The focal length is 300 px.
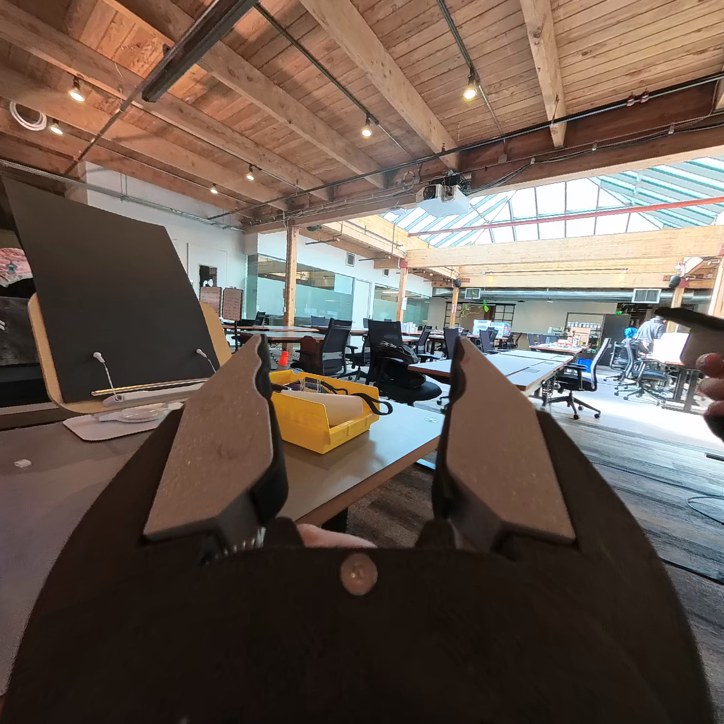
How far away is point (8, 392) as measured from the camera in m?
1.416

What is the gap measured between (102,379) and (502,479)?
26.30 inches

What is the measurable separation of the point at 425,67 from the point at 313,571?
4102mm

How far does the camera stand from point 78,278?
0.567 m

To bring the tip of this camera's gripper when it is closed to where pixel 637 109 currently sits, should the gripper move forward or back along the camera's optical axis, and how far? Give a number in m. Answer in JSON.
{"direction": "forward", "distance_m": 2.980}

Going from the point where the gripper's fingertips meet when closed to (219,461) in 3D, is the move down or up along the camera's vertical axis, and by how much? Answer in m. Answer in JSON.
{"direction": "down", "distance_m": 0.039}

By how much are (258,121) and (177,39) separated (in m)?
1.496

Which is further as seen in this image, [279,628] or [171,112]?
[171,112]

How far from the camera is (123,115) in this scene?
407.2 cm

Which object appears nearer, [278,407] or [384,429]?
[278,407]

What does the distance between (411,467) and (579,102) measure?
4130 millimetres

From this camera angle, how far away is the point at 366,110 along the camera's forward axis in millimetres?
3565

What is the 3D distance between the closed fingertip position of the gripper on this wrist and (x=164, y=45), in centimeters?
430.9

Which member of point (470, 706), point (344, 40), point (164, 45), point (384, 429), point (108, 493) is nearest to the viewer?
point (470, 706)

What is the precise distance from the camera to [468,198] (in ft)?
13.775

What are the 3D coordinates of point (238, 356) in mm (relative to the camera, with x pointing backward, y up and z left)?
(-111, 2, 45)

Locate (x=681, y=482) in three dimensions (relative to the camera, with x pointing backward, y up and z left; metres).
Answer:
(-2.307, -0.912, -2.425)

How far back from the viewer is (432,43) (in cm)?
266.3

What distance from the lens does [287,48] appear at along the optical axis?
283.5cm

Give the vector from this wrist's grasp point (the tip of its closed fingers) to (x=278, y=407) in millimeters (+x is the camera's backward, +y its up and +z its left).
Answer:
(-456, -105, 166)

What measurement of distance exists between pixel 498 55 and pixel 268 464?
4.048 metres

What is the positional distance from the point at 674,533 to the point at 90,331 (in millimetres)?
2678

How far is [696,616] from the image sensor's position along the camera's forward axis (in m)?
1.167

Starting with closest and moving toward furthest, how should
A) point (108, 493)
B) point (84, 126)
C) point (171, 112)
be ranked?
point (108, 493)
point (171, 112)
point (84, 126)

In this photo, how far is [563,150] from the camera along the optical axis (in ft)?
11.674

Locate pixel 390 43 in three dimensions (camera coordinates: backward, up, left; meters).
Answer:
(-2.691, 2.821, -0.252)
